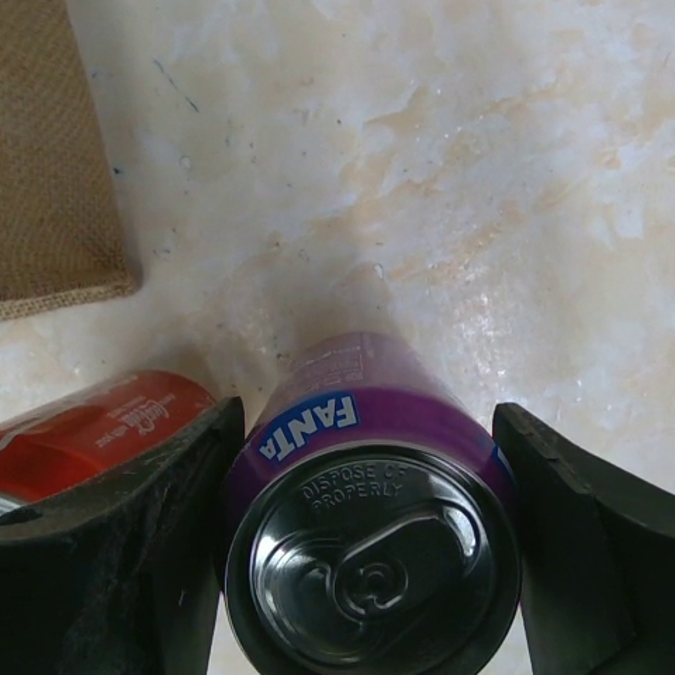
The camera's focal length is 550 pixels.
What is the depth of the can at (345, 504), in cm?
10.7
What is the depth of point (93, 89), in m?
0.204
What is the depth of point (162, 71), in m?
0.205
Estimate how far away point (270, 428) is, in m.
0.110
